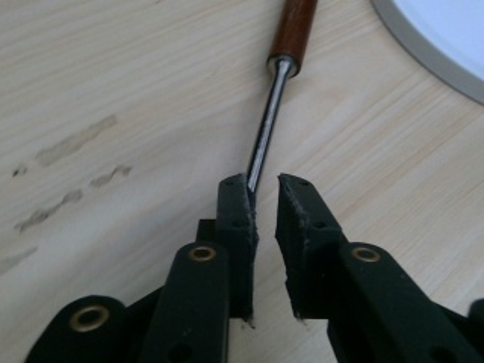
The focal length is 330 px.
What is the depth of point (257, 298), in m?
0.137
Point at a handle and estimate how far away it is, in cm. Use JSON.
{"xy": [295, 23], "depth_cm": 16.7}
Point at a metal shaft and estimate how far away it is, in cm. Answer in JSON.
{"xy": [285, 67], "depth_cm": 15.9}
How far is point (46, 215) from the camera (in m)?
0.144
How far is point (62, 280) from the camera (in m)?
0.135
